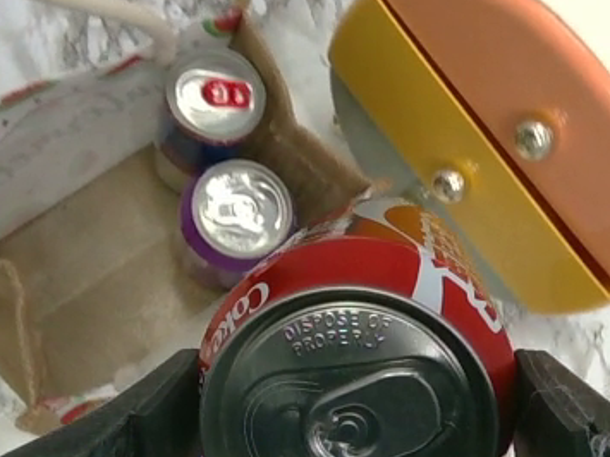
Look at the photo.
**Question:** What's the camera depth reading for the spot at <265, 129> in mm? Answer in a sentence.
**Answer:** The camera sees the spot at <265, 129> at a depth of 385mm.

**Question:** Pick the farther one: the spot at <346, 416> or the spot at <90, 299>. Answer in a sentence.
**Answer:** Between the spot at <346, 416> and the spot at <90, 299>, the object deeper in the scene is the spot at <90, 299>.

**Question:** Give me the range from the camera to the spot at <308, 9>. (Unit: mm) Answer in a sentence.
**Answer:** From the viewpoint of this photo, the spot at <308, 9> is 547mm away.

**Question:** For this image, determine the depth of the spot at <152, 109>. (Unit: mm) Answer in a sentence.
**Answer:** From where the picture was taken, the spot at <152, 109> is about 440mm away.

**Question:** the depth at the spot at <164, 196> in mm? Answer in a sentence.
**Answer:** Along the camera's viewing axis, the spot at <164, 196> is 484mm out.

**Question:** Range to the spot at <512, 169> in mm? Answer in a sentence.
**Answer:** The photo places the spot at <512, 169> at a depth of 366mm.

